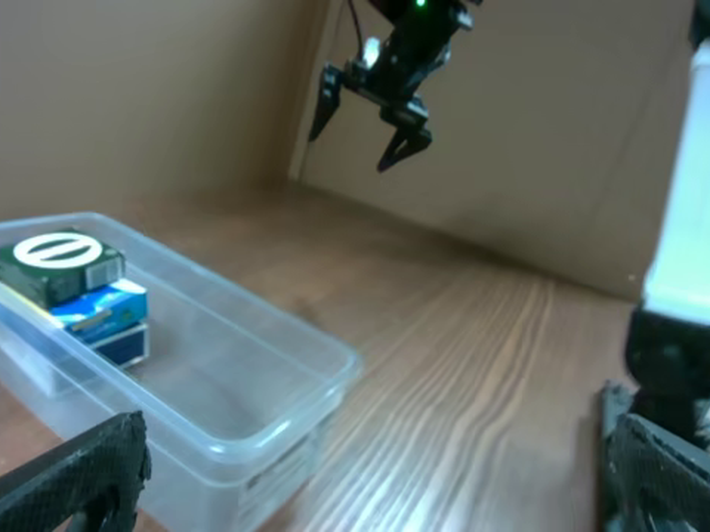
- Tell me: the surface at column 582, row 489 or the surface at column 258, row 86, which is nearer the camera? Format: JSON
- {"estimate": "surface at column 582, row 489"}
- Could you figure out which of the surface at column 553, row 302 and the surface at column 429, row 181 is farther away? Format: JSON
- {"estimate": "surface at column 429, row 181"}
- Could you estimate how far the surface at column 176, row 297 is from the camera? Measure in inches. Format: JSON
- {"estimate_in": 16.7}
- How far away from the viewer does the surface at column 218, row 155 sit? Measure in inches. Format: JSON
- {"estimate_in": 36.1}
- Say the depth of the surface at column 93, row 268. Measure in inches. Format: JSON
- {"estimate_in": 14.6}
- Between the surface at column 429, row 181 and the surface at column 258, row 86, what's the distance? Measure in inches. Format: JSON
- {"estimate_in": 15.0}
